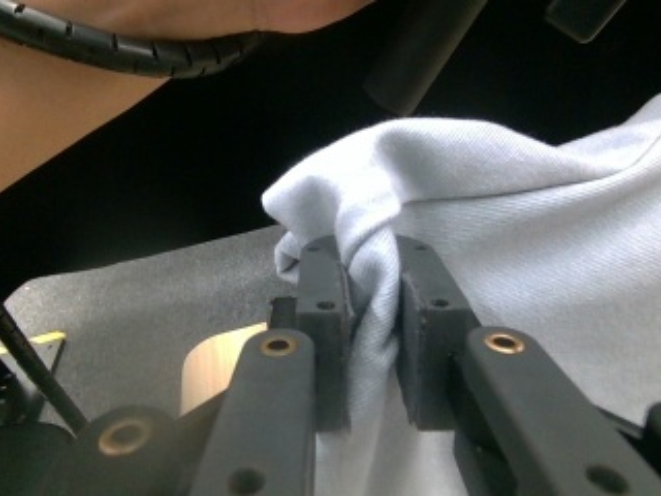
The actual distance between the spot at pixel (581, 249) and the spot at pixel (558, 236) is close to 6 mm.
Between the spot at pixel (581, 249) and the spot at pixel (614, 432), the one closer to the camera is the spot at pixel (614, 432).
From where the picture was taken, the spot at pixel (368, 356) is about 82 mm away.
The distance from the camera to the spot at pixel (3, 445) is 259 mm.
